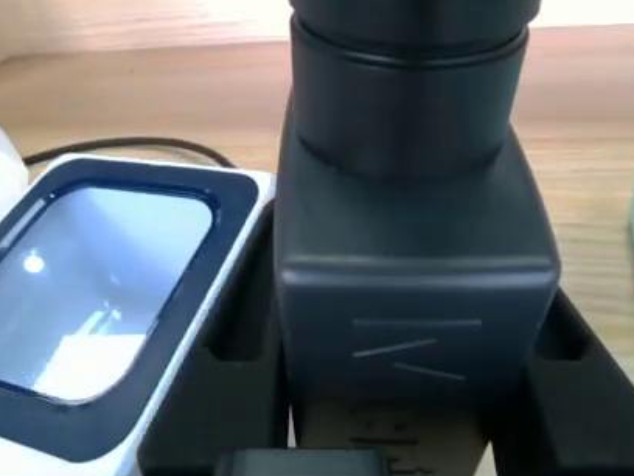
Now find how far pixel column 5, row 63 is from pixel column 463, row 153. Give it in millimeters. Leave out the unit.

540

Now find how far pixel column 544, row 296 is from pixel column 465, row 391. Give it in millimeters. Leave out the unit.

23

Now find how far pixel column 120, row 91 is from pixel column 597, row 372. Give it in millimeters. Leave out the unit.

397

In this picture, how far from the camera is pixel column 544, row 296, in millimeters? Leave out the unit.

65

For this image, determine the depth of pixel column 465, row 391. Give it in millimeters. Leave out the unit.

80

